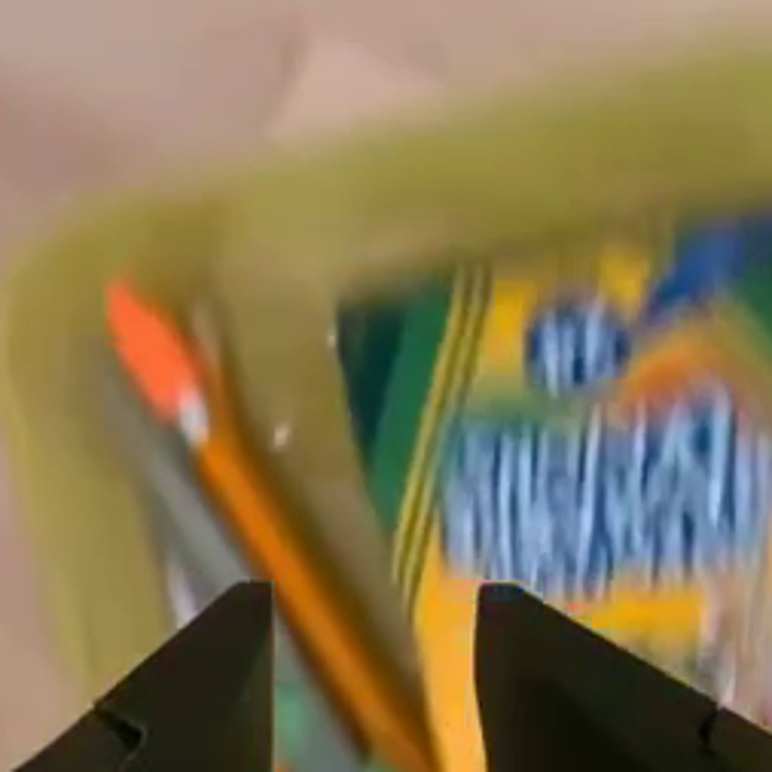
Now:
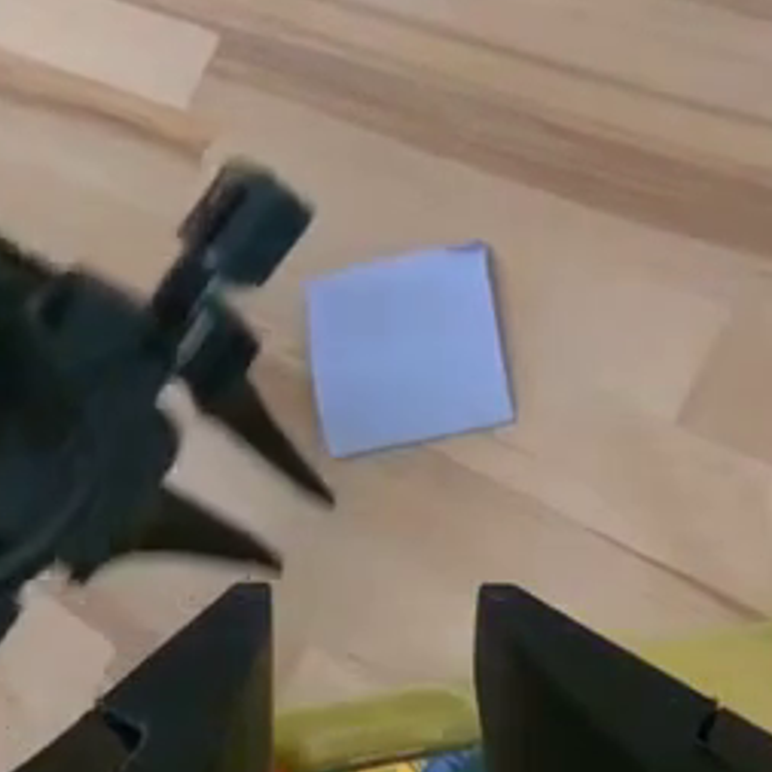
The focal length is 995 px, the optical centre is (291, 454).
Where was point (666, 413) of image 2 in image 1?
out of view
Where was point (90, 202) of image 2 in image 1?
out of view
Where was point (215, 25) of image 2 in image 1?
out of view
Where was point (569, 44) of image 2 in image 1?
out of view
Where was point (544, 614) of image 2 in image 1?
on the gripper
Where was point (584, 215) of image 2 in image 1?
out of view
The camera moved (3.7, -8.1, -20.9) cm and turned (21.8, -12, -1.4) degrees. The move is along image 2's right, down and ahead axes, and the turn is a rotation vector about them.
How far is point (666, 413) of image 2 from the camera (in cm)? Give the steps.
Match in image 1: out of view, so can't triangulate
Depth by eye ≈ 35.4 cm
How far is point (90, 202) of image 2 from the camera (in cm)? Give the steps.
Match in image 1: out of view, so can't triangulate
Depth by eye ≈ 49.2 cm
